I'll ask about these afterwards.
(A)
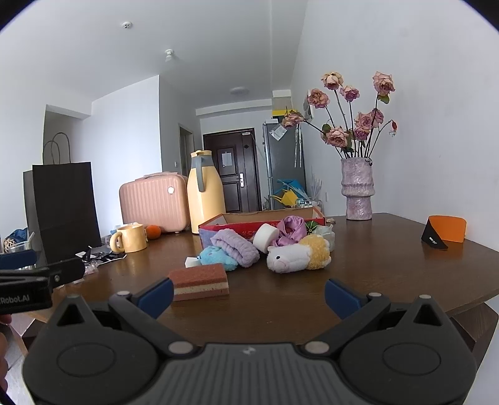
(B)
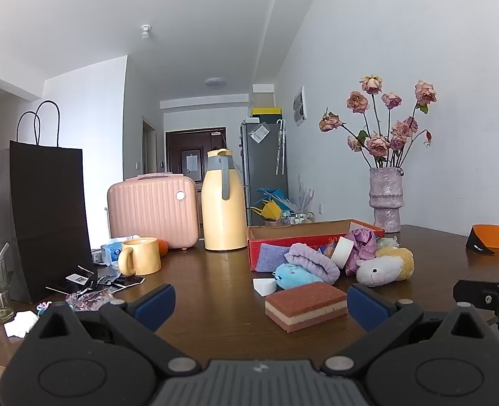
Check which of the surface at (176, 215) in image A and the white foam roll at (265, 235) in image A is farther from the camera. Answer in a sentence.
It would be the surface at (176, 215) in image A.
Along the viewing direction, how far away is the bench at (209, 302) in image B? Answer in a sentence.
It's roughly 42.2 centimetres from the lens.
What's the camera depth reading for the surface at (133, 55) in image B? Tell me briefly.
Around 274.3 centimetres.
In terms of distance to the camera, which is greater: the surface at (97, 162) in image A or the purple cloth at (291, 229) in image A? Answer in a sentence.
The surface at (97, 162) in image A is further.
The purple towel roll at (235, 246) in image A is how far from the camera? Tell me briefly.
Looks like 45.8 centimetres.
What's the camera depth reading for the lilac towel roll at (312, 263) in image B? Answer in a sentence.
It's 45.9 centimetres away.
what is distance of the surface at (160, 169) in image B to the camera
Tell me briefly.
466.8 centimetres.
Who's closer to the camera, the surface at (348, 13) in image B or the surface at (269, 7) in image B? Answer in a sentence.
The nearer one is the surface at (348, 13) in image B.
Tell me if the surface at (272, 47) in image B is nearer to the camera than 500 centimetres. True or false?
true
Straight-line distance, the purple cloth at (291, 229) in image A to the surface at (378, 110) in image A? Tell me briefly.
Roughly 56.9 centimetres.
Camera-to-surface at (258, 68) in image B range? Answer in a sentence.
It's roughly 343.5 centimetres from the lens.
